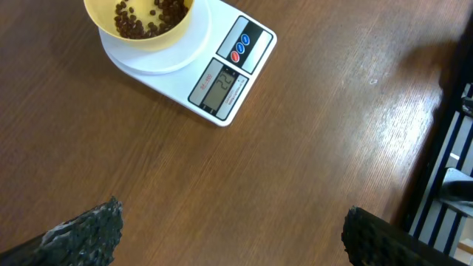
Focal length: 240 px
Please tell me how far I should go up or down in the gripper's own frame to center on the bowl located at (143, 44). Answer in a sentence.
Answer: The gripper should go 4.5 cm up.
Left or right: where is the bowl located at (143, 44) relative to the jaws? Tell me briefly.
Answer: Left, no doubt.
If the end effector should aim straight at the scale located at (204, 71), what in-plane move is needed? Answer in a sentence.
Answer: Shift it 4.2 cm left and 0.8 cm up.
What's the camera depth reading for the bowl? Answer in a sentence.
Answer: I'd say 26.1 cm.
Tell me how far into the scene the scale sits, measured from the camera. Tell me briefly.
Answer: Approximately 31.1 cm.
